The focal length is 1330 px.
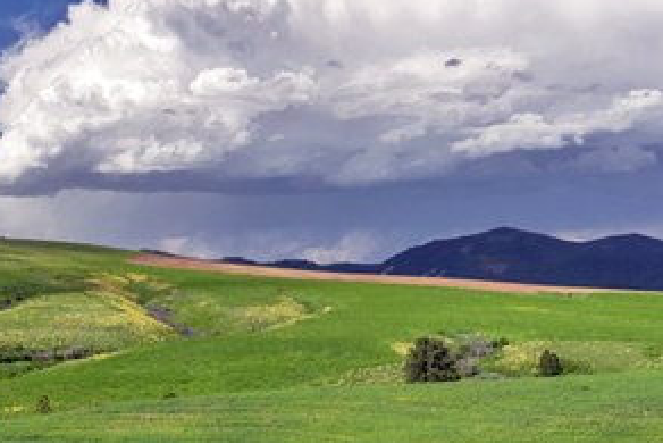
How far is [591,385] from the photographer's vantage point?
64.2 metres

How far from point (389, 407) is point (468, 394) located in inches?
243

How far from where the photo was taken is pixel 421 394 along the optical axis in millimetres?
65279

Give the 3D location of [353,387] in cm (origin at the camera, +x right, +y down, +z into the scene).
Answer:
(123, 909, 7330)

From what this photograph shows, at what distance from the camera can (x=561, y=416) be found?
52590mm

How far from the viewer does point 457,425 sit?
52080 mm

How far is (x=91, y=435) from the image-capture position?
5521cm

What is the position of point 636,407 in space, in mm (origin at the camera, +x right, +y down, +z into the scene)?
(12256, 7511, 52663)

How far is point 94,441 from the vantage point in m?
52.0

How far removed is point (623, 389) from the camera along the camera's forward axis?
60579 millimetres

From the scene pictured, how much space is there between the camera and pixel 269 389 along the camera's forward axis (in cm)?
7898

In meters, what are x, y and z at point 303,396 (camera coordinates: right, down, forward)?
(-1.35, 8.68, 66.60)

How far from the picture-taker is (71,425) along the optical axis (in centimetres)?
6028
